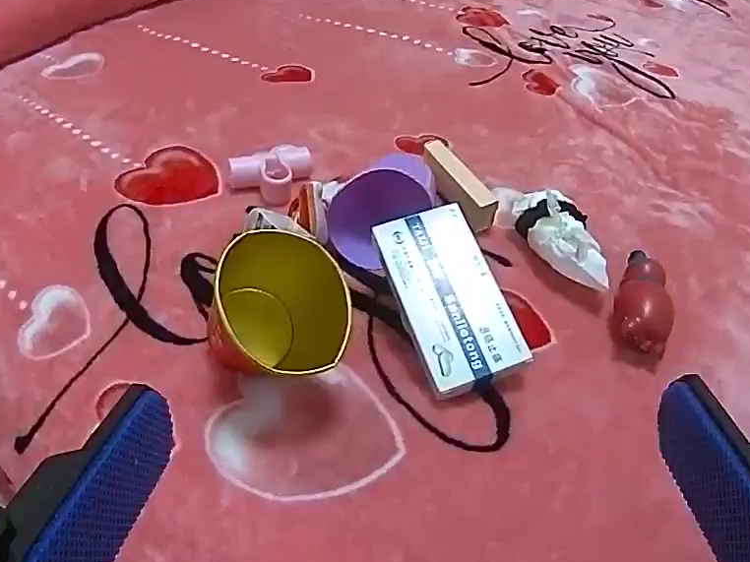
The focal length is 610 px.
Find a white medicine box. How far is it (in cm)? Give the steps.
Pixel: (449, 302)
Endpoints: (403, 318), (492, 275)
Apparent size = sqrt((492 - 403)**2 + (318 - 275)**2) = 99 px
Physical size ~ 5.9 cm
Distance = focal length * physical size / apparent size = 610 * 5.9 / 99 = 36.4 cm
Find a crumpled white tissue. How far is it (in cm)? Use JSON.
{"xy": [561, 230], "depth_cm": 41.2}
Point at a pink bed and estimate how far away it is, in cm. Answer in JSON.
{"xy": [417, 536], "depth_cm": 26.2}
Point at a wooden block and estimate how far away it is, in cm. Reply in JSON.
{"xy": [460, 182], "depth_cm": 46.4}
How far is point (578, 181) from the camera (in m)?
0.523
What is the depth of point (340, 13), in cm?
87.0
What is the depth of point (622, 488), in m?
0.288
